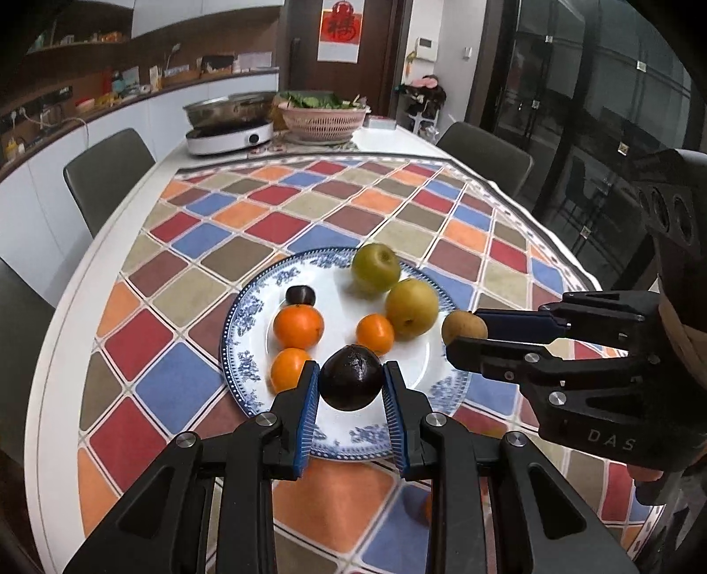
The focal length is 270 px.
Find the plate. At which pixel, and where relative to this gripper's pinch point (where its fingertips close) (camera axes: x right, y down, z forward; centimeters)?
[248, 366], offset (-7.9, 1.7, 6.6)

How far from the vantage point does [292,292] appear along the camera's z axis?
23.6cm

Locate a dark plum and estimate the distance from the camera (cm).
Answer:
(352, 383), 10.1 cm

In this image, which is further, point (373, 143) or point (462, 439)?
point (373, 143)

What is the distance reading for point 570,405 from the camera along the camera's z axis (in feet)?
0.20

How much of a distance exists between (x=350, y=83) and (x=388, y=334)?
234.2 cm

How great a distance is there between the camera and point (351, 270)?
254 millimetres

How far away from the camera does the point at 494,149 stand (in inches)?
24.42

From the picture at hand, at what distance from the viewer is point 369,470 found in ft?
0.53

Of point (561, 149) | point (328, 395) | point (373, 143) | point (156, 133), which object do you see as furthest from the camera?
point (156, 133)

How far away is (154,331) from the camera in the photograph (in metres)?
0.22

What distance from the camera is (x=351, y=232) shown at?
0.35 meters

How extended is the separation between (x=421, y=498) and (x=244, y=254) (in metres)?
0.30

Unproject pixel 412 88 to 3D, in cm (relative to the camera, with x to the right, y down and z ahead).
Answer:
(46.8, -159.9, 155.4)

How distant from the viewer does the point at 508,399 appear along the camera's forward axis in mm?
202

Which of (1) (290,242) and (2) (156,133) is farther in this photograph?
(2) (156,133)

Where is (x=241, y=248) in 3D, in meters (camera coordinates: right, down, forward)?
(-0.133, -0.062, 0.308)

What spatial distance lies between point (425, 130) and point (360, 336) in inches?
82.24

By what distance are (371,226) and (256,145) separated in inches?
19.35
